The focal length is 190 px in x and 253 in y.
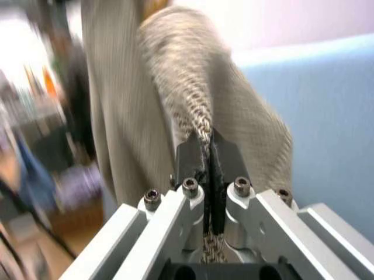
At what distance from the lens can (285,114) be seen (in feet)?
2.08
